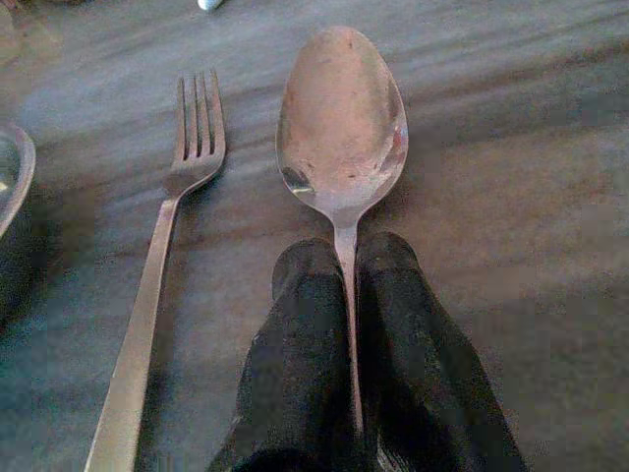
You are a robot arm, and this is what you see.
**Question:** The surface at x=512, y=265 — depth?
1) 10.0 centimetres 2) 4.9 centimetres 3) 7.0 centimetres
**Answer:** 1) 10.0 centimetres

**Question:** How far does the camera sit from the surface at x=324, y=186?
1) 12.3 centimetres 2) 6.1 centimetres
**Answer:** 1) 12.3 centimetres

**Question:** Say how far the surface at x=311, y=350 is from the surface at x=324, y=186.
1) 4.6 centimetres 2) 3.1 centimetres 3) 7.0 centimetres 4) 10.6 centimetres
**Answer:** 3) 7.0 centimetres

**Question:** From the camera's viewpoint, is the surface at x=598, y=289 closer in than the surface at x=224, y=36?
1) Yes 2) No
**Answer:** 1) Yes

